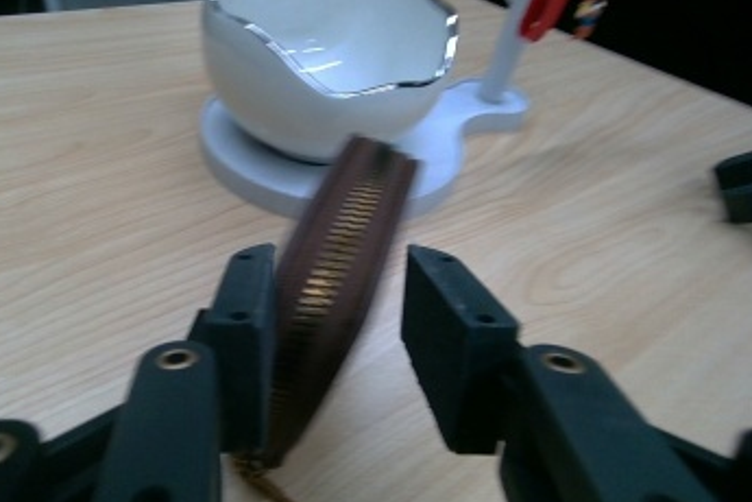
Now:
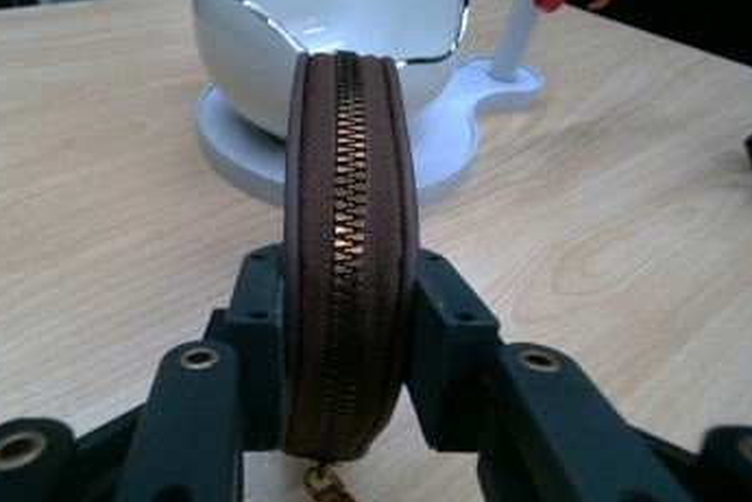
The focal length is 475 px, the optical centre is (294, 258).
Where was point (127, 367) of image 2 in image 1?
[129, 355]
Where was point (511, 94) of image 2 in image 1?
[497, 116]
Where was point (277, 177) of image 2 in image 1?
[273, 188]
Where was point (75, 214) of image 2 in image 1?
[83, 213]
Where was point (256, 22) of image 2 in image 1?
[258, 44]
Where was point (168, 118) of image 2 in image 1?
[173, 126]
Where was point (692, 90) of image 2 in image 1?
[668, 118]
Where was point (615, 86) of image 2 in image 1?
[597, 111]
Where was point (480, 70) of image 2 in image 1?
[469, 92]
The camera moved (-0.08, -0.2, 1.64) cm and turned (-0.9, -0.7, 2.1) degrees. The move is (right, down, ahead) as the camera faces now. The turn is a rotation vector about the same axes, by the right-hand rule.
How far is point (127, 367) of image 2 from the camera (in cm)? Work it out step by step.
In image 1: (129, 355)
Lens distortion: small
Without the rotation = (129, 355) rotated by (0.9, 0.7, -2.1) degrees = (139, 353)
Disparity in y = 353 − 367 = -14 px
Pixels from centre = 353 − 258 = 95 px
Depth = (focal length × move down − pixels from centre × move ahead) / disparity = (475 × (-0.2) − 95 × 1.64) / (-14) = (-95 − 155.8) / (-14) = -250.8 / (-14) = 17.9 cm
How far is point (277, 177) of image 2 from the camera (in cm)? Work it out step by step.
In image 1: (273, 188)
Lens distortion: small
Without the rotation = (273, 188) rotated by (0.9, 0.7, -2.1) degrees = (276, 181)
Disparity in y = 181 − 177 = 4 px, too small to triangulate
Depth by eye ≈ 23.6 cm
